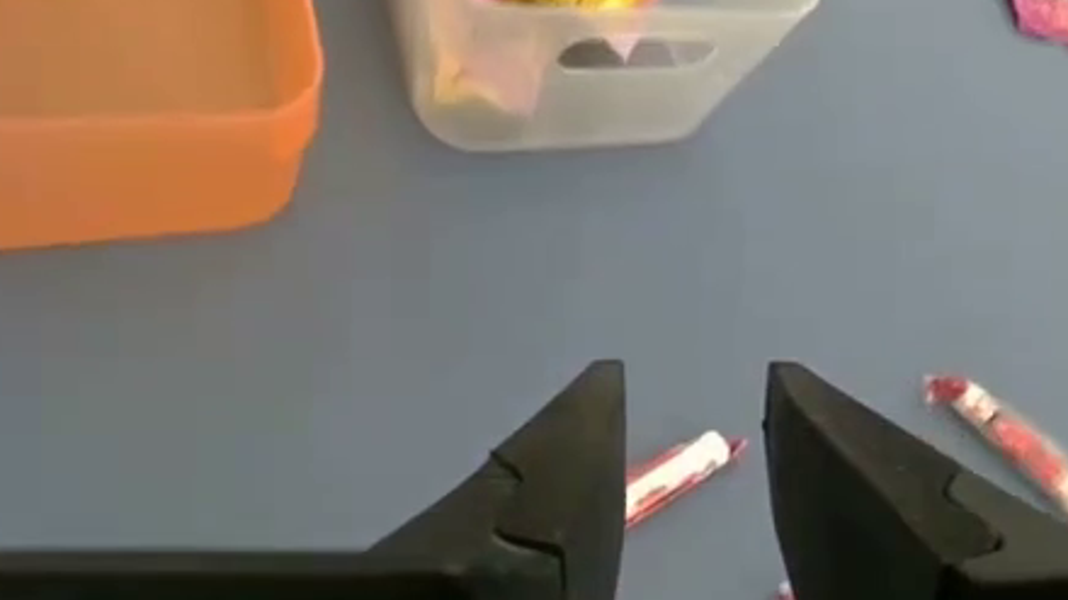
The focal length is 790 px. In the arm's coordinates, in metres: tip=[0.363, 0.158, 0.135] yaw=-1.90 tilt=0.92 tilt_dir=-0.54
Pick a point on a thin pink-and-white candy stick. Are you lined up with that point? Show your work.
Thin pink-and-white candy stick: at (680, 470)
Spot straight below the gripper: (533, 557)
Gap right in the picture: about 0.044 m
Gap up in the picture: about 0.028 m
Picture right, in the arm's axes = (cos(yaw), sin(yaw)) = (cos(-1.90), sin(-1.90)) = (-0.323, -0.946)
Picture up, in the arm's axes = (-sin(yaw), cos(yaw)) = (0.946, -0.323)
Move = gap right * picture right + gap up * picture up = 0.044 * (-0.323, -0.946) + 0.028 * (0.946, -0.323) = (0.012, -0.051) m
Goal = tip + move = (0.363, 0.158) + (0.012, -0.051) = (0.375, 0.107) m
Length of the move = sqrt(0.012^2 + (-0.051)^2) = 0.052 m
Lined up (within 0.02 m)? 0.052 >= 0.02, so no
